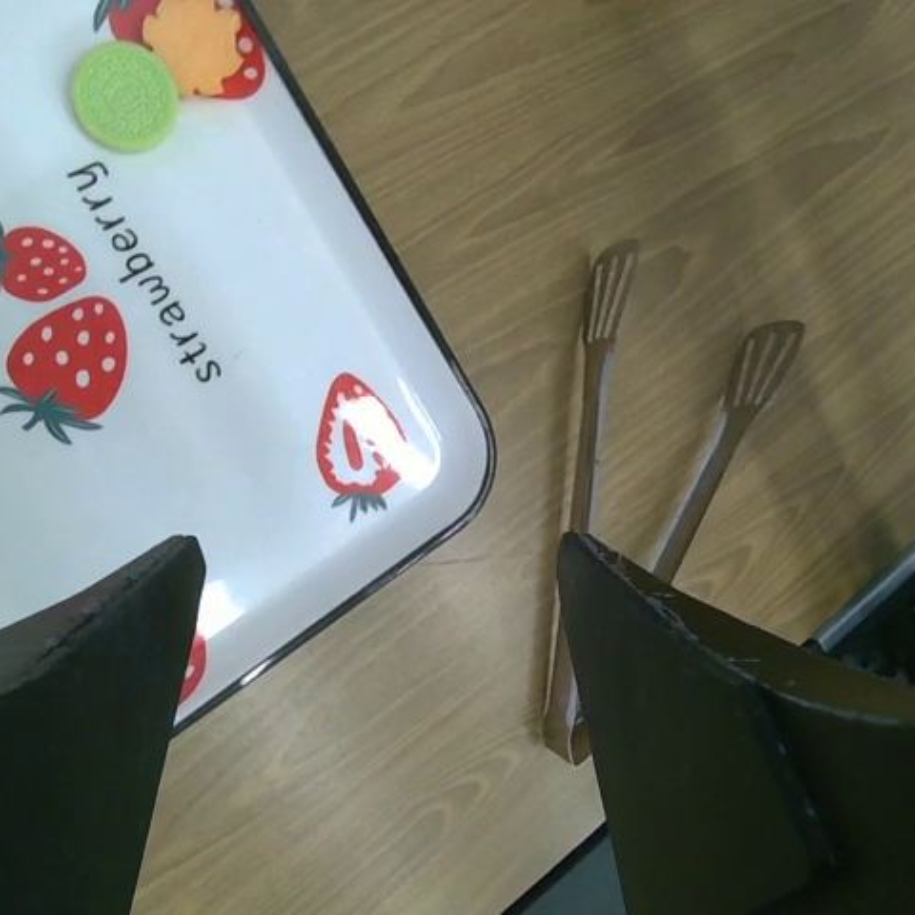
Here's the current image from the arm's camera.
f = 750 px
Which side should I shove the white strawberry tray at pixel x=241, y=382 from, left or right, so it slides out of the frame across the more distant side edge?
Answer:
left
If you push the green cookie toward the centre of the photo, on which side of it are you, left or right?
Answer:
left
